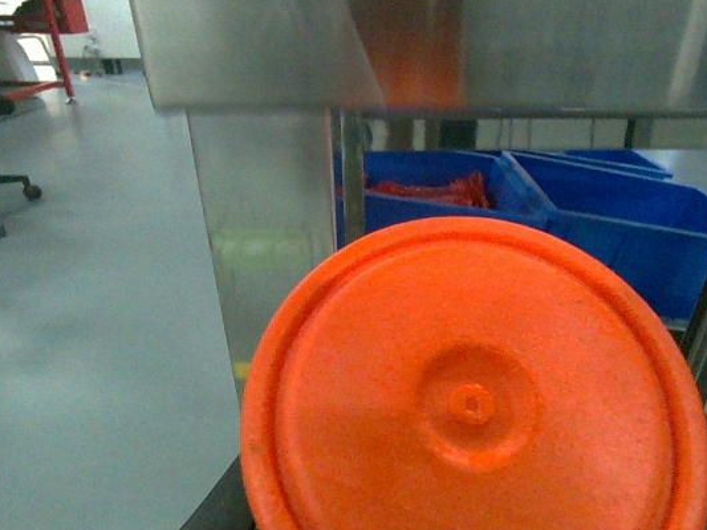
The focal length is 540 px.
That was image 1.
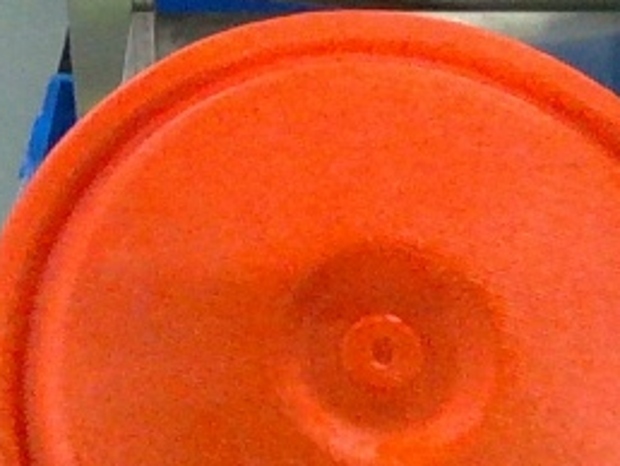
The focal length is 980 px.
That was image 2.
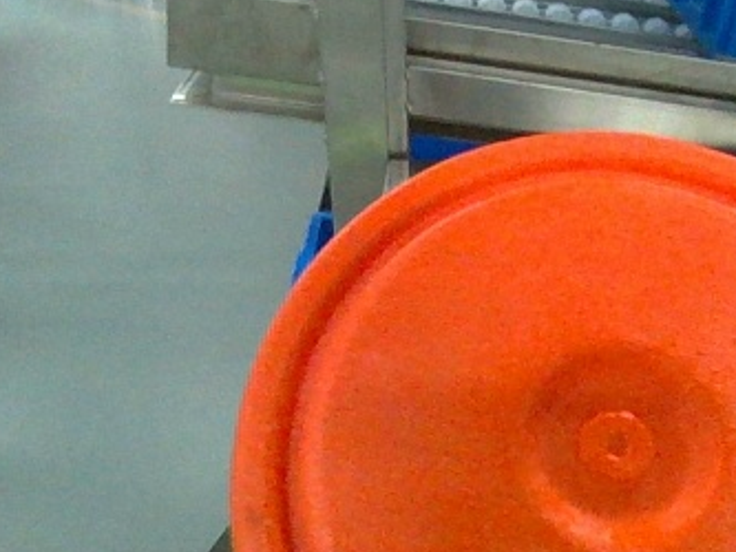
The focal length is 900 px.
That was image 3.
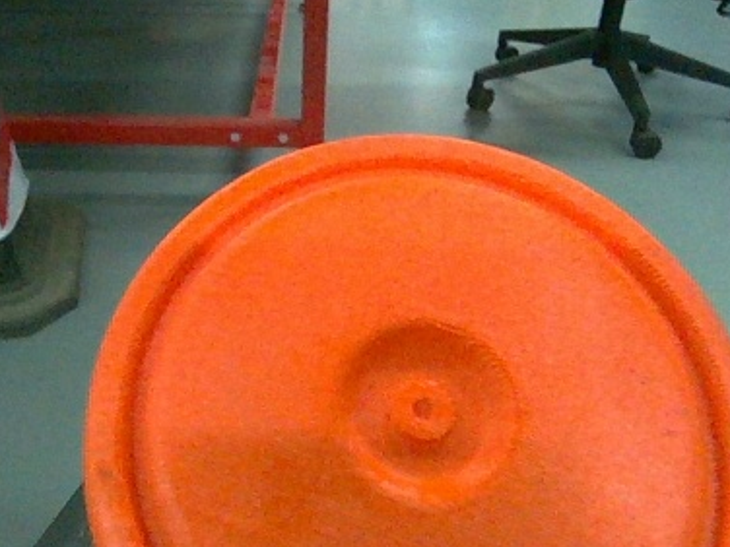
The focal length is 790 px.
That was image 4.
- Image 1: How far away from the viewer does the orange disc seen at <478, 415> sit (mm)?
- 61 mm
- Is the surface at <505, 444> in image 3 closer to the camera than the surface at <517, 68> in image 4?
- yes
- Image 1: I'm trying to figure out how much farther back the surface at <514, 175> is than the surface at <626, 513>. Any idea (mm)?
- 977 mm
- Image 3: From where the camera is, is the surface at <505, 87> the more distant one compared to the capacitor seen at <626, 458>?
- yes
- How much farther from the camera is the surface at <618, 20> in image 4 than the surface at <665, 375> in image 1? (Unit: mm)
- 1746 mm
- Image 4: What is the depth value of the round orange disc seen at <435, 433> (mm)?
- 64 mm
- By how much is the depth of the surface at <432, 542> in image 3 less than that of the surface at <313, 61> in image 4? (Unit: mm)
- 1167 mm
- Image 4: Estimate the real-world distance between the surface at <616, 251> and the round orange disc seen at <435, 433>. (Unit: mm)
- 21 mm
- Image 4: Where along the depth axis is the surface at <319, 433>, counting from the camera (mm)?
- 63 mm
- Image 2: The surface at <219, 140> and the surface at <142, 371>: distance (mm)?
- 16 mm
